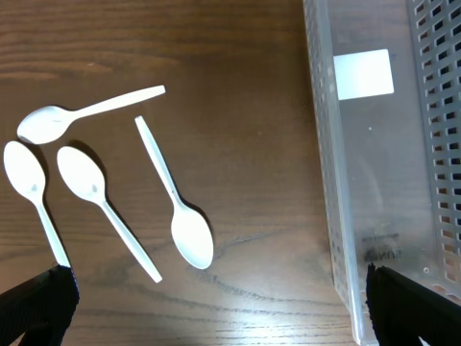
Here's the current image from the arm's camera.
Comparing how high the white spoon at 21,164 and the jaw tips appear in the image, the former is higher.
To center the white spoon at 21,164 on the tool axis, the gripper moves 21 centimeters left and 6 centimeters down.
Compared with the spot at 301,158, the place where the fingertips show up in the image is lower.
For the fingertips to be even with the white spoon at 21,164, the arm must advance 23 centimeters.
